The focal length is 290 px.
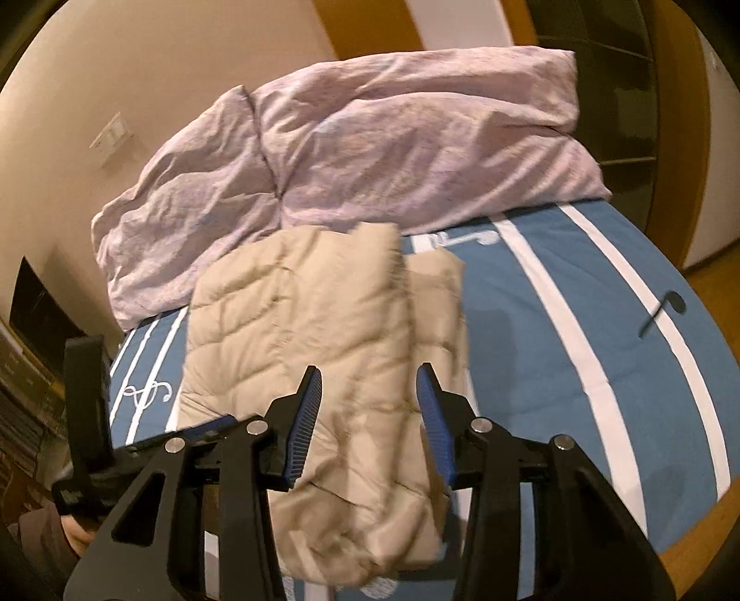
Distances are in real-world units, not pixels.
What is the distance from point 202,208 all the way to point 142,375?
1.159 ft

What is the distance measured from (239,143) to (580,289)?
22.50 inches

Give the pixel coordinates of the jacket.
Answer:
(324, 324)

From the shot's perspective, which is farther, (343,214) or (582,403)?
(343,214)

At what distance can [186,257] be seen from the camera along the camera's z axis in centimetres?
50.2

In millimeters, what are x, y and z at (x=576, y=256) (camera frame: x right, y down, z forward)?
(274, -58, 300)

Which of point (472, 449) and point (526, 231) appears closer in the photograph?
point (472, 449)

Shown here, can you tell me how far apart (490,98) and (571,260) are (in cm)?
26.1

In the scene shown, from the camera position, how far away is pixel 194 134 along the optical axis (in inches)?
15.12

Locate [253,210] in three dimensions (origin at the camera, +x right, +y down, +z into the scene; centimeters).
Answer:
(-21.0, -16.6, 47.5)

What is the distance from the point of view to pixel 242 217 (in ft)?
1.561

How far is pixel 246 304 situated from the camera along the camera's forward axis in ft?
0.767

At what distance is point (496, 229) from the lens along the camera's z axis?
381 mm

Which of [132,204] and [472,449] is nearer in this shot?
[472,449]

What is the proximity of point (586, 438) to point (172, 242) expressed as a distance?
709 mm

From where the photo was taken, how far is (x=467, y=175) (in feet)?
1.162

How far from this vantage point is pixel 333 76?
0.322 metres

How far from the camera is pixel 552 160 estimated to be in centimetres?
33.7

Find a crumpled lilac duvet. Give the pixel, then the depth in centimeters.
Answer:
(370, 153), 36.7 centimeters
